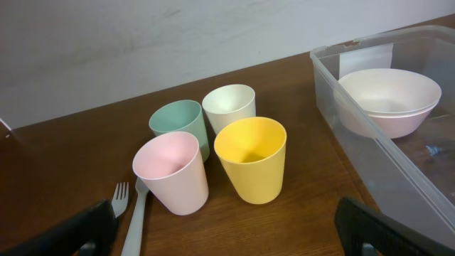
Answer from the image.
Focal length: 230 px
fingertips to the pale green cup, forward component along the gripper's axis only in centimetres?
Answer:
26.6
Quick one: fingertip distance to the container located at (403, 166) in centimetres?
Answer:
15.5
how far sideways is the pale green cup from the tool tip
(Unit: centimetres) Positive means left.
Answer:
7.8
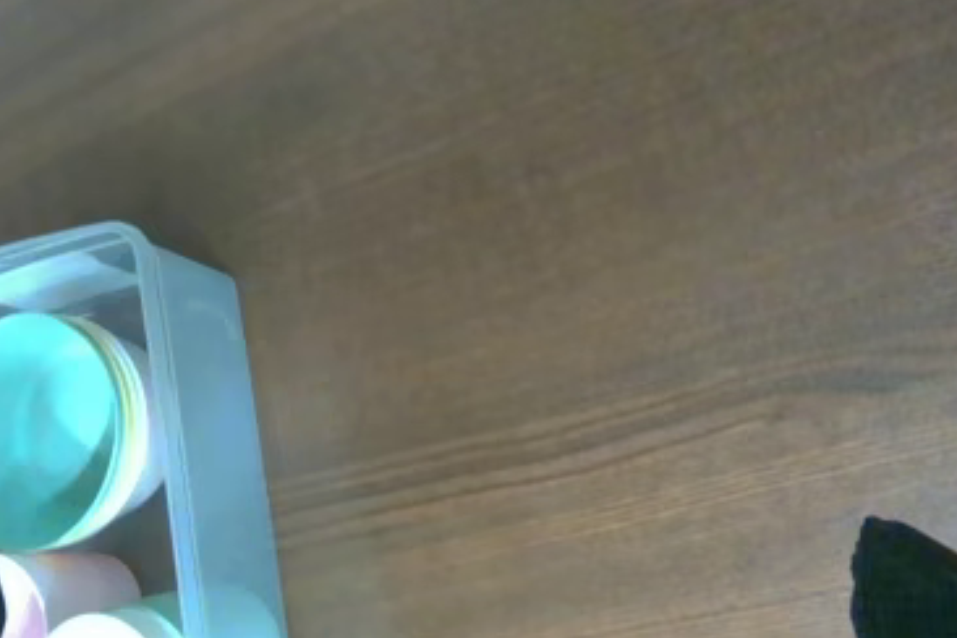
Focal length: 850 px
fingertips to the cup located at (50, 461), forward component along the gripper's axis only in centimetres?
Answer:
31.1
how far sideways is the cup located at (50, 461) from the tool tip
(Unit: centimetres) Count left as positive.
Answer:
20.1
